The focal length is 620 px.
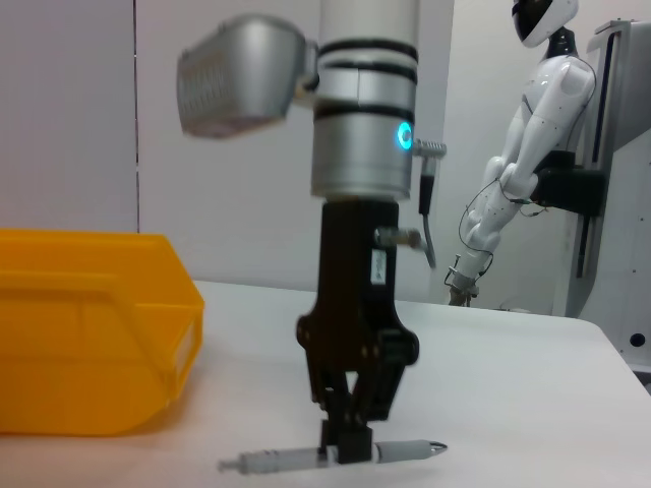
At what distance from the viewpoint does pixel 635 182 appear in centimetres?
186.0

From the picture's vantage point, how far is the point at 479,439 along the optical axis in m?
0.460

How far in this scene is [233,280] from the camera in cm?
85.2

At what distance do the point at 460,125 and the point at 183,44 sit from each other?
1.821 metres

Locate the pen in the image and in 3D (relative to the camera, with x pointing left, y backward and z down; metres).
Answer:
(408, 450), at (-0.057, -0.394, 0.130)

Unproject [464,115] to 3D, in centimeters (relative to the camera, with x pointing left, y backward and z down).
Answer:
(-57.0, -243.6, -51.5)

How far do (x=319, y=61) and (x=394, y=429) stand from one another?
0.275 m

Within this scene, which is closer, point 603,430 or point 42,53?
point 603,430

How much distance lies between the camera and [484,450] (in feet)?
1.454

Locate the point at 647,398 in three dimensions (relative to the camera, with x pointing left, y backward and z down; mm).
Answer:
(-287, -546, 133)

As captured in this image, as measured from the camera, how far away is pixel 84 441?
431mm

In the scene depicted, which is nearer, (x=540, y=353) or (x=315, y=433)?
(x=315, y=433)

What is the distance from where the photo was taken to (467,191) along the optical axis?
2.495 metres

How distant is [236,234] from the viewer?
0.837 m

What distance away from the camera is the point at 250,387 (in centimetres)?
52.7

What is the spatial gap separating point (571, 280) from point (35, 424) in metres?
1.879

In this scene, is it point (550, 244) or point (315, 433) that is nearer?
point (315, 433)

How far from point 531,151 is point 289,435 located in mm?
1567

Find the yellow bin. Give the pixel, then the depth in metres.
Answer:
[92, 336], 0.411 metres
